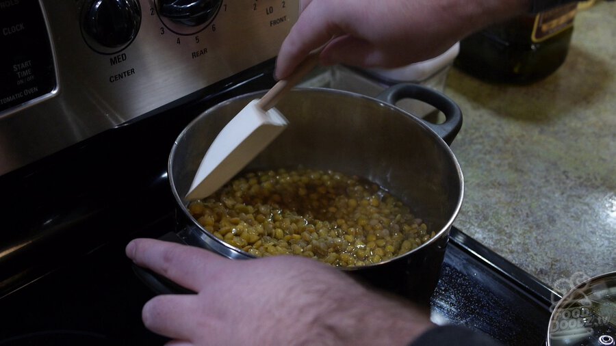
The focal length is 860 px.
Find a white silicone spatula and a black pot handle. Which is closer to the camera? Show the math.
White silicone spatula: pixel (245, 136), depth ≈ 59.5 cm
Black pot handle: pixel (432, 100), depth ≈ 66.7 cm
Depths: 59.5 < 66.7
Answer: white silicone spatula
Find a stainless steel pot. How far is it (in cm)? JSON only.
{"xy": [355, 154], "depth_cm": 72.4}
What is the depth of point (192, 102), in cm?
61.7
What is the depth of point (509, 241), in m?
0.68
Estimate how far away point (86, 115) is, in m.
0.56
